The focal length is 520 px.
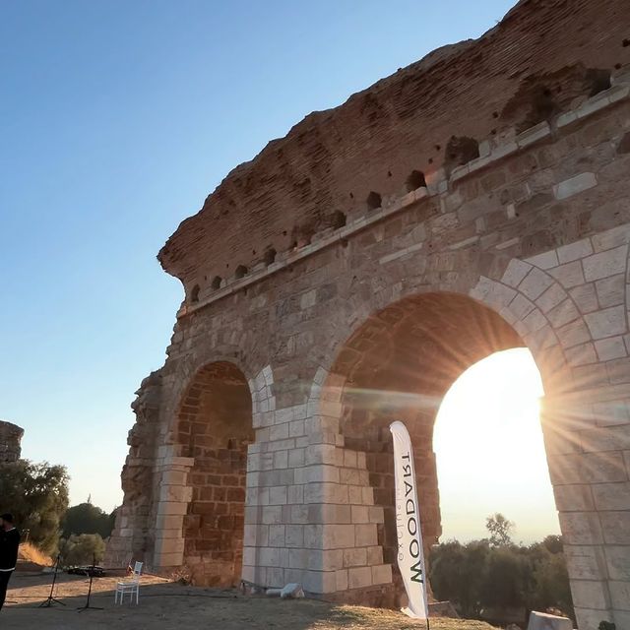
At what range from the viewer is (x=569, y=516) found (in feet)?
13.9

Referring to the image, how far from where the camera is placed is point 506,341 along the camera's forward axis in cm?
761

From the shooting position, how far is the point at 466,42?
20.2 ft

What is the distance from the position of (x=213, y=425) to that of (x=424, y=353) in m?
4.49

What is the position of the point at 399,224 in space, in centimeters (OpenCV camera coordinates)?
(105, -113, 653)

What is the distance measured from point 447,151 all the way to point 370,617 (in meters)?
5.17

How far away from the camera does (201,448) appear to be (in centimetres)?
965

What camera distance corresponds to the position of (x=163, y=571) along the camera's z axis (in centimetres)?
855

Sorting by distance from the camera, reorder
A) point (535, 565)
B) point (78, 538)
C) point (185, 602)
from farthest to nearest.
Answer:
point (78, 538)
point (535, 565)
point (185, 602)

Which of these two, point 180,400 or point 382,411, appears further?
point 180,400

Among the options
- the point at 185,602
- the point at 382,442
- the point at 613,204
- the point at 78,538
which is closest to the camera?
the point at 613,204

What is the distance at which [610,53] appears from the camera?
16.9ft

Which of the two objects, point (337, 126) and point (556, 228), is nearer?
point (556, 228)

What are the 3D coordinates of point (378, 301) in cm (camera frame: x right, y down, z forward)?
(78, -16, 638)

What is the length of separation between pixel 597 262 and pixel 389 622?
376 cm

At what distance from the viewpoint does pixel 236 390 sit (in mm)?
9883

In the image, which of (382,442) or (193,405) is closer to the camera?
(382,442)

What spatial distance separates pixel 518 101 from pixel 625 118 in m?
1.25

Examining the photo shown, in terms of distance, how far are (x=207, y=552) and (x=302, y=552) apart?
3.84m

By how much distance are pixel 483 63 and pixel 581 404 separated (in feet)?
13.1

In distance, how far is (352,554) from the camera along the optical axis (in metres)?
6.21

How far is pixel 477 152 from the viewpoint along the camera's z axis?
20.2 feet

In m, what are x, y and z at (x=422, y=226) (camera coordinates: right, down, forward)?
(1.29, -1.06, 6.25)
